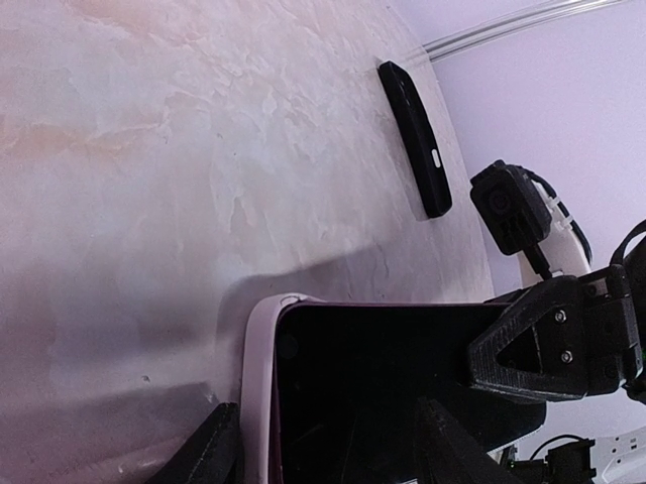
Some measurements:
1. Estimate the camera's range to pixel [400, 336].
Maybe 0.127 meters.
2. Estimate how far from the lens pixel [402, 195] is.
Depth: 0.264 meters.
3. What distance is pixel [437, 397] from the camera at?
That's 0.128 meters.
